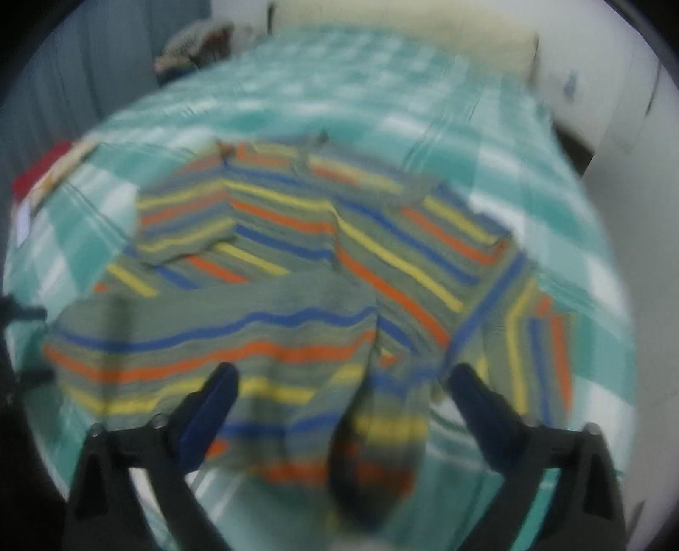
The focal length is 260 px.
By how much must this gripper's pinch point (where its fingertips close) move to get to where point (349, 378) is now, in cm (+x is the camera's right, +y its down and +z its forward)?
(0.3, 1.7, 2.0)

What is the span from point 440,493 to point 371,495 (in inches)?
1.73

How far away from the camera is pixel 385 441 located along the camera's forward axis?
132 millimetres

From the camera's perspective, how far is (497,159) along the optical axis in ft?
1.005

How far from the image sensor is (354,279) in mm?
189

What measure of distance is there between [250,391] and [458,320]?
0.148 metres

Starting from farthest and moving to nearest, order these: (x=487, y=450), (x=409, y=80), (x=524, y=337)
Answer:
(x=409, y=80)
(x=524, y=337)
(x=487, y=450)

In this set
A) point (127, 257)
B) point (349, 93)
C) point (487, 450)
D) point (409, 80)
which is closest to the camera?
point (487, 450)

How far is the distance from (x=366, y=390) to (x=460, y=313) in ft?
0.290

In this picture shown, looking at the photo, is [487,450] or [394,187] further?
[394,187]

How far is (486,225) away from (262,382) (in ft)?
0.777

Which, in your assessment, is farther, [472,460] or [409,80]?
[409,80]

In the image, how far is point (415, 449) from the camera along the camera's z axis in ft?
0.426

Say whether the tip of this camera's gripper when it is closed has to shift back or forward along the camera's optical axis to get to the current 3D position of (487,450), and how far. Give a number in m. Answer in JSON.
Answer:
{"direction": "back", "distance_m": 0.062}

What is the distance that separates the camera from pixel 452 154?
0.296 m

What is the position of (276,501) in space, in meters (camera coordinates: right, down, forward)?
(-0.039, 0.124, 0.110)

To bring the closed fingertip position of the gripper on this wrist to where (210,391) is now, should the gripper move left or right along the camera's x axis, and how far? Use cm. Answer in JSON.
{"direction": "left", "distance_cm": 5.0}

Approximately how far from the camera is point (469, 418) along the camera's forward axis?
0.083m

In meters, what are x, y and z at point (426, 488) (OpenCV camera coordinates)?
(0.051, 0.121, 0.117)

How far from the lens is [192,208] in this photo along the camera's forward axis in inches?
9.34

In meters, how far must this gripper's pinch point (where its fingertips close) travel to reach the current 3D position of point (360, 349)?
0.032

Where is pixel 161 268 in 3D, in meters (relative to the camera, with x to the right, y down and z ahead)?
(-0.169, -0.020, 0.197)

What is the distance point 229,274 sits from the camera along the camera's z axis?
0.642ft

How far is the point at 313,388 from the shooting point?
150 millimetres

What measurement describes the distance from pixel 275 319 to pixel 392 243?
11.3cm

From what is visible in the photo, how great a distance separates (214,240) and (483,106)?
0.770 m

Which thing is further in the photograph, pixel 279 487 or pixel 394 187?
pixel 394 187
